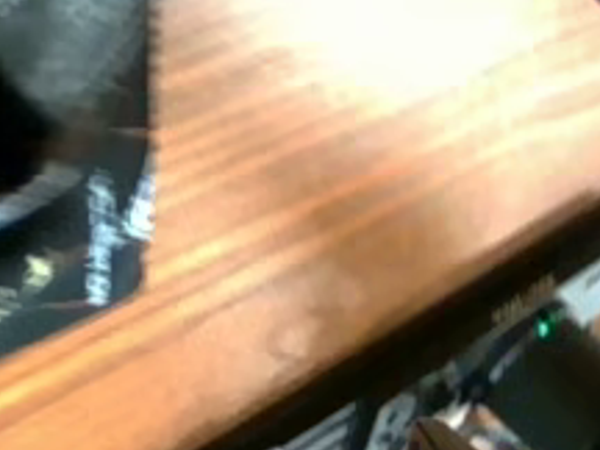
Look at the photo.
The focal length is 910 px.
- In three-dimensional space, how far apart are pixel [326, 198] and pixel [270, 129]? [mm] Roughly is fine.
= 54
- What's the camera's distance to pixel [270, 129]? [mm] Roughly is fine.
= 262
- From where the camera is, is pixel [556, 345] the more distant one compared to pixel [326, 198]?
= yes
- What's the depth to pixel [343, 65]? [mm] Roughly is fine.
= 266
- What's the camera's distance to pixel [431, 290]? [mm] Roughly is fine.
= 425
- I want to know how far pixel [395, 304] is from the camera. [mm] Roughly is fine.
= 408
